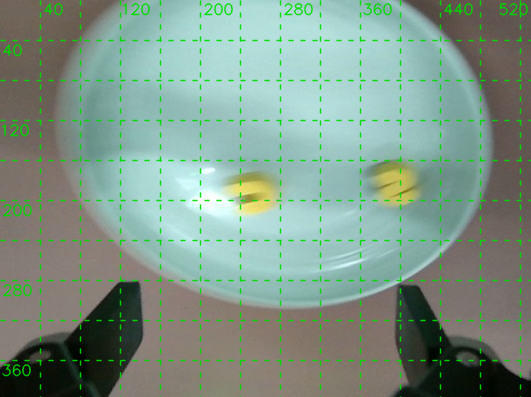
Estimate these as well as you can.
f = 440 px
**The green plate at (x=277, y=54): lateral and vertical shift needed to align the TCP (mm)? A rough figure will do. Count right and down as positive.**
(0, -92)

